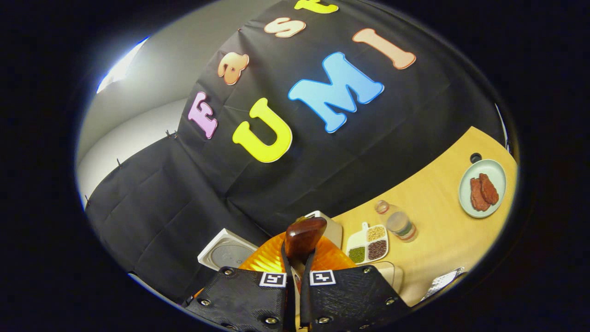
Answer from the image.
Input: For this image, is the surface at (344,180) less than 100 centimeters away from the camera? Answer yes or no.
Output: Yes.
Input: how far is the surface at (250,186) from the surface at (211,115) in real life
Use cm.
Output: 58.7
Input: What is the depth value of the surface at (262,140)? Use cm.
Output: 74.6
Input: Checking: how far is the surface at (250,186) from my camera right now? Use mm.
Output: 885
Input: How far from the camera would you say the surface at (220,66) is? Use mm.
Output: 622
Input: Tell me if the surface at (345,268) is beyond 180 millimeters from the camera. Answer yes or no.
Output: No.
